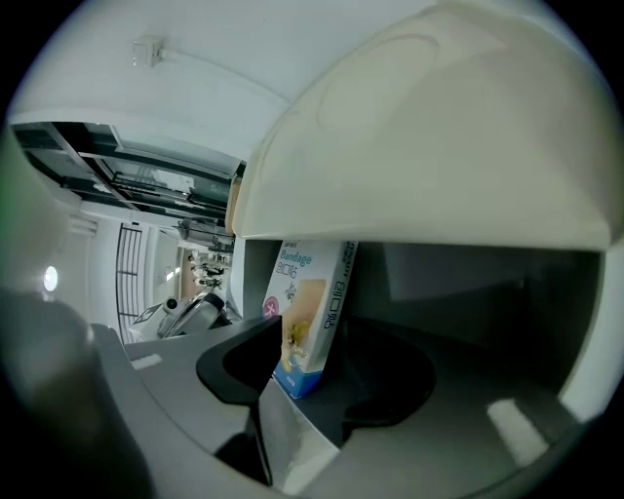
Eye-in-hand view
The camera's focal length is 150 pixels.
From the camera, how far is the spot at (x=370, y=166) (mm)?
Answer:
44 mm
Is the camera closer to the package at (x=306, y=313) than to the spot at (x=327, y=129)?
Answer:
Nope
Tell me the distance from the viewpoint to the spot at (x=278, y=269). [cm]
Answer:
13.6 cm
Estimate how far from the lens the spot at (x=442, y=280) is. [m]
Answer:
0.065 m
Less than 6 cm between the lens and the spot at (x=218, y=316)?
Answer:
Nope
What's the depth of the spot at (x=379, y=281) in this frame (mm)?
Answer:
94 mm
